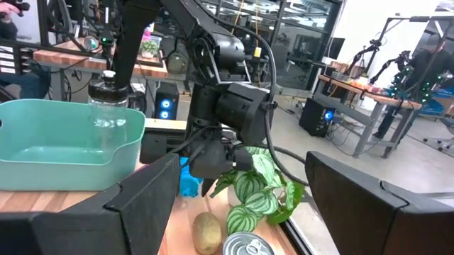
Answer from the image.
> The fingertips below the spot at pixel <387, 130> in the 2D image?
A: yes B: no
A
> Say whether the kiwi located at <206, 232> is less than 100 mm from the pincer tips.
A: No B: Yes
A
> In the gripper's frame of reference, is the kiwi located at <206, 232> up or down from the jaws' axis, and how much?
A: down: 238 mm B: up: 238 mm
A
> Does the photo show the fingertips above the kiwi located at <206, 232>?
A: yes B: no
A
